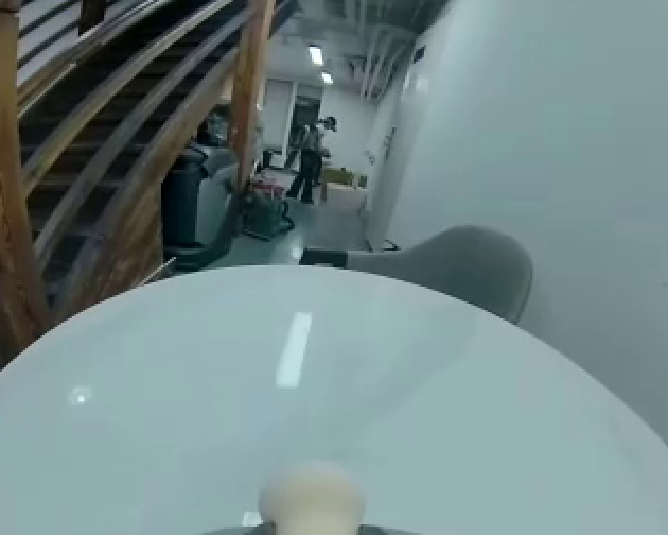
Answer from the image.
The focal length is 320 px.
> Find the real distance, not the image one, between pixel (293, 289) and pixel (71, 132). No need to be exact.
About 99 cm.
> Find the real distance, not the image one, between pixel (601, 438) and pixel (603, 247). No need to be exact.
About 39 cm.
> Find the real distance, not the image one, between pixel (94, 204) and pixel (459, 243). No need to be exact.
About 140 cm.
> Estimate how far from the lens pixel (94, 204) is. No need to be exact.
About 121 cm.
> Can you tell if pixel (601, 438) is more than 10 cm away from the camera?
Yes.
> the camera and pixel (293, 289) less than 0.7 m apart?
Yes.
